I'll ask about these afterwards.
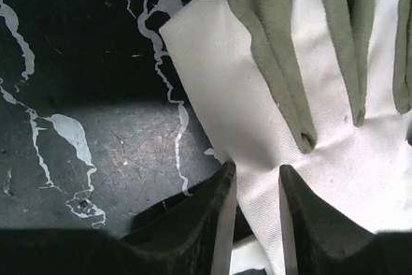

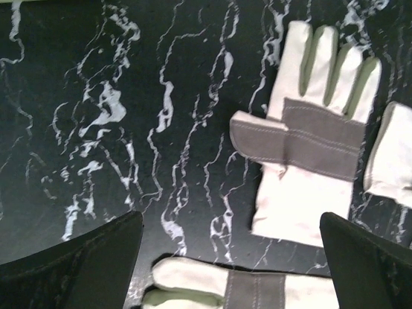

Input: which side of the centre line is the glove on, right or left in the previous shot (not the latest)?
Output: right
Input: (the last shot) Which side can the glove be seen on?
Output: right
